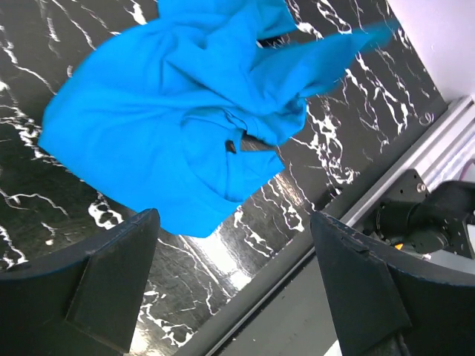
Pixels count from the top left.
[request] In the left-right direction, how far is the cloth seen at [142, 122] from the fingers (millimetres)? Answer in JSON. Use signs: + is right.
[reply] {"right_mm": -107}
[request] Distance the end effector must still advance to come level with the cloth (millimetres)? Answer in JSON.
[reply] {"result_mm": 178}
